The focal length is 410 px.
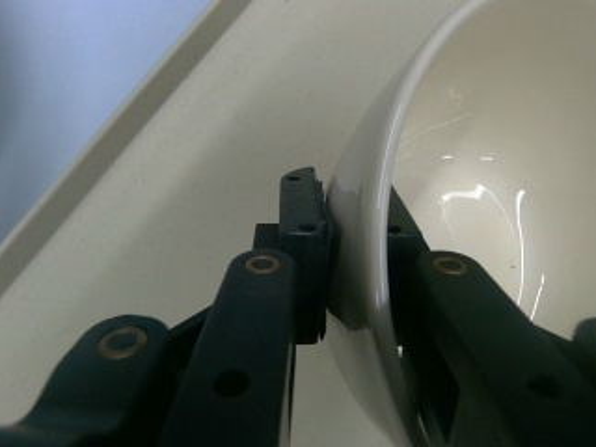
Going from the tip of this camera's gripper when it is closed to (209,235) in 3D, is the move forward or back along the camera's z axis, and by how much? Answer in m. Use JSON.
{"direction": "forward", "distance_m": 0.061}

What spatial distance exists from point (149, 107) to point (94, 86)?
0.027 m

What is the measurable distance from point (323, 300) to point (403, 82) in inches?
1.94

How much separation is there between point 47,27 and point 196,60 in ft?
0.204

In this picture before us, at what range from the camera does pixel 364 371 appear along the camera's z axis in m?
0.087

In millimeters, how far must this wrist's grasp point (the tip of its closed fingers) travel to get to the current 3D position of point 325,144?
77

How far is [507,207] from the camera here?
169 millimetres

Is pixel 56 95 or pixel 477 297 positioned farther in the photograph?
pixel 56 95

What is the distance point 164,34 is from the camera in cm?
17.4

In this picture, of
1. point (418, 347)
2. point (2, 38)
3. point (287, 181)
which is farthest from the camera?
point (2, 38)

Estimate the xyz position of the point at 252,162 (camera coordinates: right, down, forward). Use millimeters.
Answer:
(-19, -26, 173)

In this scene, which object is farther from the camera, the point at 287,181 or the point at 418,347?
the point at 287,181

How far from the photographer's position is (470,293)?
6.8 centimetres

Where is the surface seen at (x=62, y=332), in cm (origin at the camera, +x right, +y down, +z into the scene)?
(-9.2, 4.3, 15.8)

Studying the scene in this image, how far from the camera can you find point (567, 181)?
15.8cm

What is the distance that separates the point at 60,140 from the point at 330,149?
0.112 m

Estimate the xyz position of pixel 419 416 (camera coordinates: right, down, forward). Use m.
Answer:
(0.023, 0.036, 0.075)

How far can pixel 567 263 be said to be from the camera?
0.162 meters

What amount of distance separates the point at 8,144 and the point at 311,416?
16.6 cm

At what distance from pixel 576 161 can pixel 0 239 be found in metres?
0.226

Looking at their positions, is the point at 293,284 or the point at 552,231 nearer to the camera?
the point at 293,284

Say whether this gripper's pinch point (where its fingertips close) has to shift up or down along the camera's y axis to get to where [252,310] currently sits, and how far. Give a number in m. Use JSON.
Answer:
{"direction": "down", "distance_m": 0.018}

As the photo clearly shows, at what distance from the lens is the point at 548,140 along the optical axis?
0.507ft

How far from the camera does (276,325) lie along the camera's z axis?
0.061 metres

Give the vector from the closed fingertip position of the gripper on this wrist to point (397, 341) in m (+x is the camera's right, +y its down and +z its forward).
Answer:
(0.014, 0.029, -0.025)

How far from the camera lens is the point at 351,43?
0.183m

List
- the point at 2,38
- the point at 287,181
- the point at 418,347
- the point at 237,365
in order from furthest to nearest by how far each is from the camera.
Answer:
the point at 2,38, the point at 287,181, the point at 418,347, the point at 237,365
